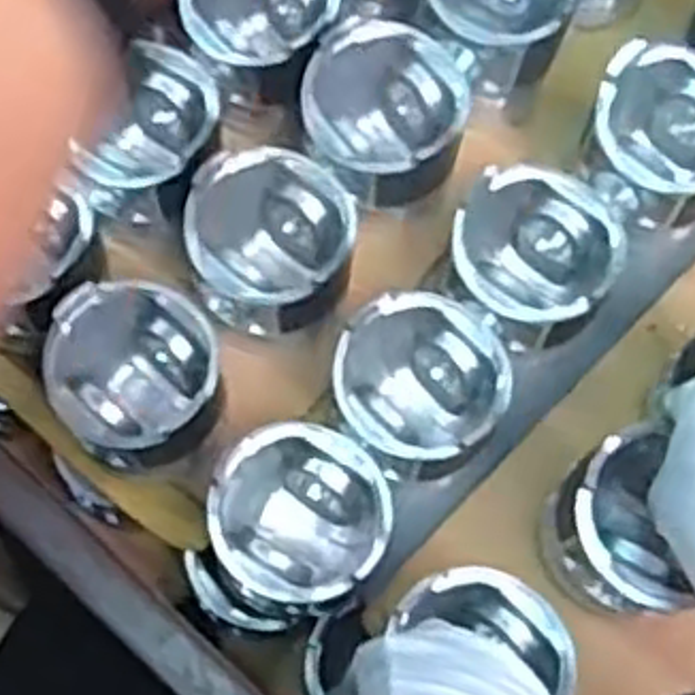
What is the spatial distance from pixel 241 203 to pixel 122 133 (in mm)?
88

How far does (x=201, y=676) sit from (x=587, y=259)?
1.024ft

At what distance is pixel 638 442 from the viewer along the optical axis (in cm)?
56.6

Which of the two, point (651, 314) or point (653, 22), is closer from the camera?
point (651, 314)

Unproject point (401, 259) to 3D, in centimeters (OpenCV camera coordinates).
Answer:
(3.0, -4.9, 69.9)

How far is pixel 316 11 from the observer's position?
65.9 cm

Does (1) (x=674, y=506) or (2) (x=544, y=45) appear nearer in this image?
(1) (x=674, y=506)

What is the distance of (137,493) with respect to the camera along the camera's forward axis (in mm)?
632

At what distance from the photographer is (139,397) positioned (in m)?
0.639

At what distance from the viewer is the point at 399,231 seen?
696 millimetres

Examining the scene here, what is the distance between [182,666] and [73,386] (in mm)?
195

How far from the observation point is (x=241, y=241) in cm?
65.3

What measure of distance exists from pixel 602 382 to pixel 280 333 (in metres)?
0.173

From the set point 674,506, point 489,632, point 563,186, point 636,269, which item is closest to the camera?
point 674,506

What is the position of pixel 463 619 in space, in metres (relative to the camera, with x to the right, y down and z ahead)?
(0.053, 0.125, 0.571)

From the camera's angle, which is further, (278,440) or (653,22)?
(653,22)

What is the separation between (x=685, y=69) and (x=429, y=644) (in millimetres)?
348

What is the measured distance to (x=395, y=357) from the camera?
2.119ft

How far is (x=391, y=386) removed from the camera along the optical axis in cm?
64.8

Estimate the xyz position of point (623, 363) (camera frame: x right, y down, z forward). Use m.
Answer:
(0.145, 0.009, 0.669)

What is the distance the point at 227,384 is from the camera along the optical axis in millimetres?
647

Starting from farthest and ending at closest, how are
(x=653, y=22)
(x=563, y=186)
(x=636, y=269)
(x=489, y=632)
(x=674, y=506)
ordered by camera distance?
(x=653, y=22) → (x=636, y=269) → (x=563, y=186) → (x=489, y=632) → (x=674, y=506)

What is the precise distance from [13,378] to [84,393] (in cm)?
7.5
